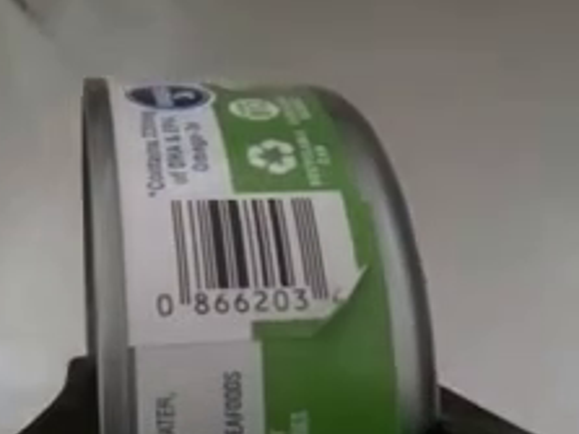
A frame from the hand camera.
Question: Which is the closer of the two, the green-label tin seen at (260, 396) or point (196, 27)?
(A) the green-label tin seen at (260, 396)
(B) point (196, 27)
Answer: (A) the green-label tin seen at (260, 396)

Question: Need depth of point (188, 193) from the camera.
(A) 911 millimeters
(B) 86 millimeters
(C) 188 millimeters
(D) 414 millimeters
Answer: (B) 86 millimeters

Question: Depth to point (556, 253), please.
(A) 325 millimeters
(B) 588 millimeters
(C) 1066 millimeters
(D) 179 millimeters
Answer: (A) 325 millimeters

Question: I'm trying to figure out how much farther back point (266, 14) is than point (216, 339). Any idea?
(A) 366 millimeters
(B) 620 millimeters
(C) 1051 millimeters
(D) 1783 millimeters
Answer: (A) 366 millimeters

